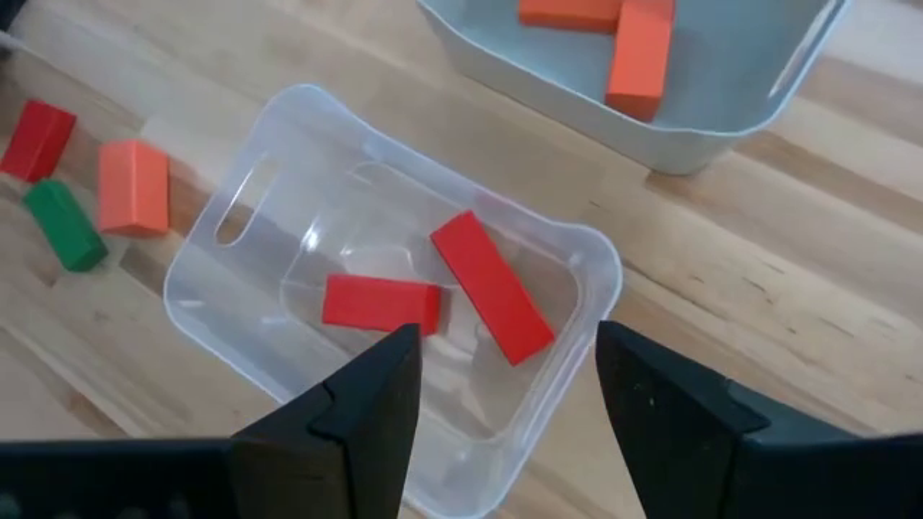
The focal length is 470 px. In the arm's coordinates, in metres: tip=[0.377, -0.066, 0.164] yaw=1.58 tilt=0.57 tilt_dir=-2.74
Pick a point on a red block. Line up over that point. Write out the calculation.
Red block: at (524, 333)
Spot straight below the gripper: (556, 337)
Gap right in the image: about -0.017 m
Gap up in the image: about 0.002 m
Image right, in the arm's axes = (cos(yaw), sin(yaw)) = (cos(1.58), sin(1.58)) = (-0.009, 1.000)
Image up, in the arm's axes = (-sin(yaw), cos(yaw)) = (-1.000, -0.009)
Move = gap right * image right + gap up * image up = -0.017 * (-0.009, 1.000) + 0.002 * (-1.000, -0.009) = (-0.002, -0.017) m
Target = tip + move = (0.377, -0.066) + (-0.002, -0.017) = (0.375, -0.083) m
Length of the move = sqrt((-0.002)^2 + (-0.017)^2) = 0.017 m
Lined up before the move (within 0.02 m)? 0.017 < 0.02, so yes
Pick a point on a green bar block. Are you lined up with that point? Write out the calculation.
Green bar block: at (78, 245)
Spot straight below the gripper: (556, 337)
Gap right in the image: about -0.331 m
Gap up in the image: about 0.064 m
Image right, in the arm's axes = (cos(yaw), sin(yaw)) = (cos(1.58), sin(1.58)) = (-0.009, 1.000)
Image up, in the arm's axes = (-sin(yaw), cos(yaw)) = (-1.000, -0.009)
Move = gap right * image right + gap up * image up = -0.331 * (-0.009, 1.000) + 0.064 * (-1.000, -0.009) = (-0.061, -0.332) m
Target = tip + move = (0.377, -0.066) + (-0.061, -0.332) = (0.316, -0.398) m
Length of the move = sqrt((-0.061)^2 + (-0.332)^2) = 0.338 m
Lined up (within 0.02 m)? 0.338 >= 0.02, so no
